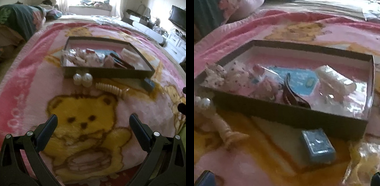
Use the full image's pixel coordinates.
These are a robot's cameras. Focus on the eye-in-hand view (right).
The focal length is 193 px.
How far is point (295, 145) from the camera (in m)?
0.25
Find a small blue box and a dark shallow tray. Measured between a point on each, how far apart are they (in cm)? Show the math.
Small blue box: at (318, 149), depth ≈ 21.0 cm
Dark shallow tray: at (282, 115), depth ≈ 26.5 cm
Difference across the image ≈ 5.8 cm
Depth difference = 26.5 - 21.0 = 5.5 cm
Straight-line distance = √(difference across the image² + depth difference²) = √(5.8² + 5.5²) = 8.0 cm
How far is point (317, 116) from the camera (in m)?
0.24
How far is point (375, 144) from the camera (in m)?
0.24
